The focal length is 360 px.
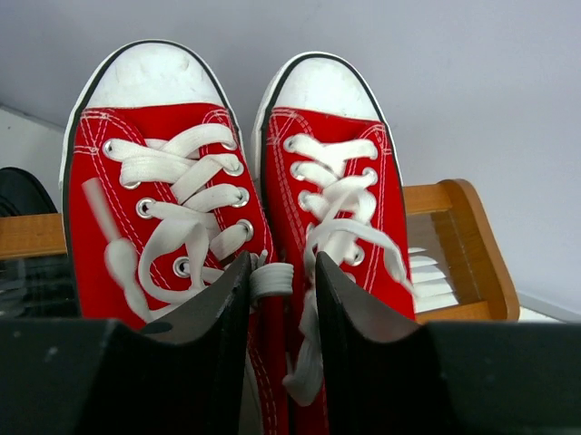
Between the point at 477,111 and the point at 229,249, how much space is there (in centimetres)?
25.9

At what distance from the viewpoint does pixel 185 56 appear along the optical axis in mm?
190

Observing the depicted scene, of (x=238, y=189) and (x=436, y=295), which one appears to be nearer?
(x=238, y=189)

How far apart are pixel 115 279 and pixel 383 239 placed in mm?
116

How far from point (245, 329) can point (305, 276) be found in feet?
0.133

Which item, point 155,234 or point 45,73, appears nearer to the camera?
point 155,234

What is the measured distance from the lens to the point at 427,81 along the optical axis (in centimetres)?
28.9

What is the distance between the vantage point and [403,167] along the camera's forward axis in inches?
15.38

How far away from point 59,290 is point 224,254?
10.1cm

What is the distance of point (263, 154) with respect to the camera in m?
0.179

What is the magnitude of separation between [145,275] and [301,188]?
0.253ft

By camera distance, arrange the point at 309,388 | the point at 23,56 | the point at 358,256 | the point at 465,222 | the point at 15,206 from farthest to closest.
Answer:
1. the point at 23,56
2. the point at 465,222
3. the point at 15,206
4. the point at 358,256
5. the point at 309,388

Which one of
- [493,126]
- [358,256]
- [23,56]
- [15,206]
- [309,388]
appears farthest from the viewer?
[23,56]

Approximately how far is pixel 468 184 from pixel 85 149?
9.23 inches

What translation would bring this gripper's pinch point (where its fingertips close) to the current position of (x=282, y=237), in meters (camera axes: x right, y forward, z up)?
(0.000, 0.011, 0.010)

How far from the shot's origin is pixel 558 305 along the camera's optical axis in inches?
24.00

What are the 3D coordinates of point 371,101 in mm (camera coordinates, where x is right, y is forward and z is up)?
(46, 205, 68)

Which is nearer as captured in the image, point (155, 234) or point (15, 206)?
point (155, 234)

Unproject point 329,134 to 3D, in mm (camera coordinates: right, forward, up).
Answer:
(20, 186, 44)

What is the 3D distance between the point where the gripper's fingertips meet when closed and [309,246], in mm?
13

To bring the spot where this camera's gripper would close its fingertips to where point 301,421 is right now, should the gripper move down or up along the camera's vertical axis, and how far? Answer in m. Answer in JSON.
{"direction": "down", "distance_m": 0.057}

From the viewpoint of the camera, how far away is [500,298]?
0.219 meters

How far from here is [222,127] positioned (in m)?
0.174

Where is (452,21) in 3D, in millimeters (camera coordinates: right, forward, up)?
(111, 243, 137)

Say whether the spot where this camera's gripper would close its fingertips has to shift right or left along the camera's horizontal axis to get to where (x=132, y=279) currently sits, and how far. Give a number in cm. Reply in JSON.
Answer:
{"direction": "left", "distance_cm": 6.2}

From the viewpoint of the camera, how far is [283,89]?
193mm

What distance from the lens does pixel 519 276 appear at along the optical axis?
0.551 metres
